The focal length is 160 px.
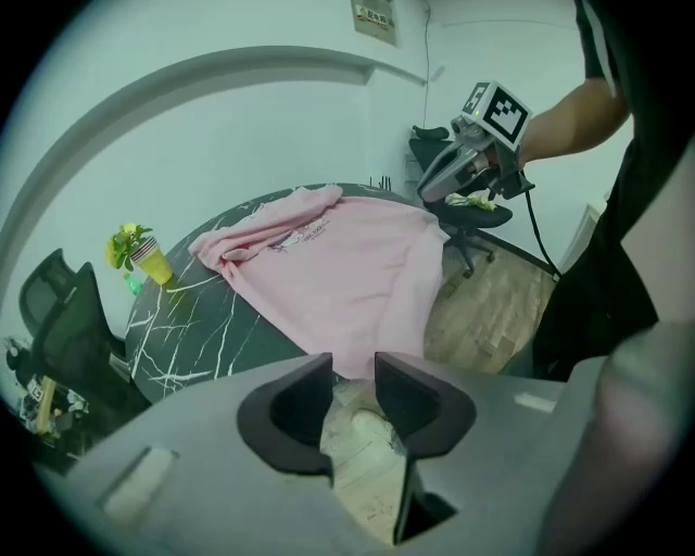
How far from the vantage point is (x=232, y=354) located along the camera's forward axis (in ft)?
0.479

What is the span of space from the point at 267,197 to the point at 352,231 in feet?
1.807

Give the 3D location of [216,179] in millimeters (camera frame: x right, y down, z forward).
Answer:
(-716, -502, 659)

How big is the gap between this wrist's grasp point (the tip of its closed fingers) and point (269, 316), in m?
0.110

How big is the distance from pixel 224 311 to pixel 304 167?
1059 mm

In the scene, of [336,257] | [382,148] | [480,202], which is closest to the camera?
[336,257]

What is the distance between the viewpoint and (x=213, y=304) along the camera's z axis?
20.2cm

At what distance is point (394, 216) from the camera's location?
0.299 m

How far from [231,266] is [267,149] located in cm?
90.9

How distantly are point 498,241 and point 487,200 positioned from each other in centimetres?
68.2

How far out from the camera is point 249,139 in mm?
653

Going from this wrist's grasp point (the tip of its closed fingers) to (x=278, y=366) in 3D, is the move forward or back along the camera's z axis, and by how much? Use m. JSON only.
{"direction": "back", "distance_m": 0.035}

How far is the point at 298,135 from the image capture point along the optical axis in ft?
2.611

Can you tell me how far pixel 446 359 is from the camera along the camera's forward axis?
2.406 feet

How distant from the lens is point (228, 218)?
48.9 centimetres

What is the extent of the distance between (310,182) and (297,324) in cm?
111.2

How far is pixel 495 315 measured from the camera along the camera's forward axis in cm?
84.5

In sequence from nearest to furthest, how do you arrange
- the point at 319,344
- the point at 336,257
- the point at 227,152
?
the point at 319,344
the point at 336,257
the point at 227,152

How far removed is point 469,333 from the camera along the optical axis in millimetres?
806

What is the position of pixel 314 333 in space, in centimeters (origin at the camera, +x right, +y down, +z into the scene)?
(-3.5, 5.7, 14.9)

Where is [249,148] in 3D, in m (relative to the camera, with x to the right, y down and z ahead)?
(-0.555, -0.686, 0.680)

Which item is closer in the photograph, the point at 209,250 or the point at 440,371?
the point at 440,371

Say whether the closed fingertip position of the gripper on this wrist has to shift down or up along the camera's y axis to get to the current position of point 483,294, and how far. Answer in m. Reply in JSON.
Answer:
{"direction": "down", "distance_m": 0.096}

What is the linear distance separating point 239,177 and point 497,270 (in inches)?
76.63

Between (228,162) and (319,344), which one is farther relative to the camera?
(228,162)

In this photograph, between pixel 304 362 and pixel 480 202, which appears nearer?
pixel 304 362

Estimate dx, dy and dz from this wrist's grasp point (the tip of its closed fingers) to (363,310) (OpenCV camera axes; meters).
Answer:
(0.004, -0.017, 0.052)
